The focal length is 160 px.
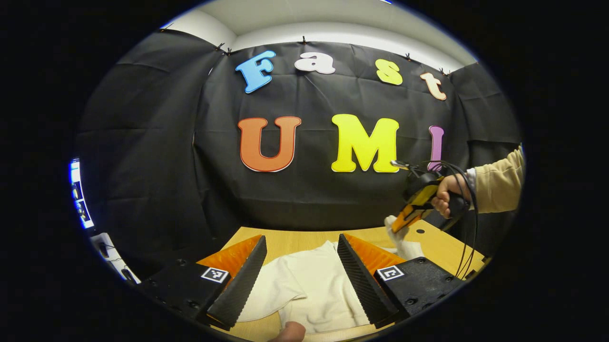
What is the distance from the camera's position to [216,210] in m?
0.73

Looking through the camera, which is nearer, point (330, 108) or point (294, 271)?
point (294, 271)

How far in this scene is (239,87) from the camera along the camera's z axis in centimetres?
67.3

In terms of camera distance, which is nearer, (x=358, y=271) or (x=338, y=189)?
(x=358, y=271)

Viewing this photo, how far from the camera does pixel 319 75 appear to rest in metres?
0.65

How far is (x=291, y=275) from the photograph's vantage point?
0.38m

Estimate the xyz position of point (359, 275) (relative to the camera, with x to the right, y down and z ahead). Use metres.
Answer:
(0.039, 0.080, 0.077)

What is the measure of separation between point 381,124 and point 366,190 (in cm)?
38.5

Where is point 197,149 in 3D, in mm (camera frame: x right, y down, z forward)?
(-557, -145, 653)

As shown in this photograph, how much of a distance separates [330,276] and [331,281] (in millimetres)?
27

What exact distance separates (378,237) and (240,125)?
91.8cm

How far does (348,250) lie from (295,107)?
72.5cm

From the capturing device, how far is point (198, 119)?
632mm

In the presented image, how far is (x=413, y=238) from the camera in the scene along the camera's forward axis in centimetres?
55.8

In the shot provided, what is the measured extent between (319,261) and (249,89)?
980mm

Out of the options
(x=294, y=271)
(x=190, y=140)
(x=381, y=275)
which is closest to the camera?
(x=381, y=275)

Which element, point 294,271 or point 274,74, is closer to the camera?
point 294,271

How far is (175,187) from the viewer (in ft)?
1.87

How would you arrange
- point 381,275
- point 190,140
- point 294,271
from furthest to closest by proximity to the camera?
point 190,140
point 294,271
point 381,275

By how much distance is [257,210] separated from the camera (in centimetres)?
71.8

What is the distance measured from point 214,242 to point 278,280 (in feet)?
2.06

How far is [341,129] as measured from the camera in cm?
65.7

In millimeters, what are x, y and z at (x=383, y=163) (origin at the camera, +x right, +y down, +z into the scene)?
(390, -60, 662)
